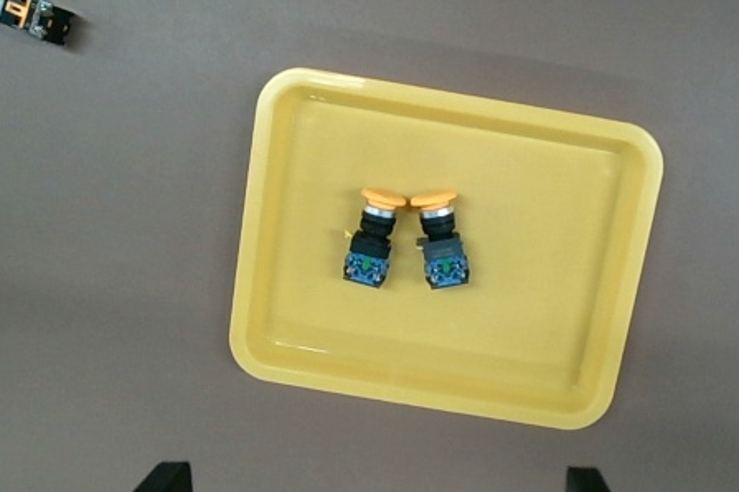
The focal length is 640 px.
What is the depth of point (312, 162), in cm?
54.9
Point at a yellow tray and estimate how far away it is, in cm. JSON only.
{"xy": [517, 345], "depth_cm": 57.4}
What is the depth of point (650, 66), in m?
0.531
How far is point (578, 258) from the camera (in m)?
0.559
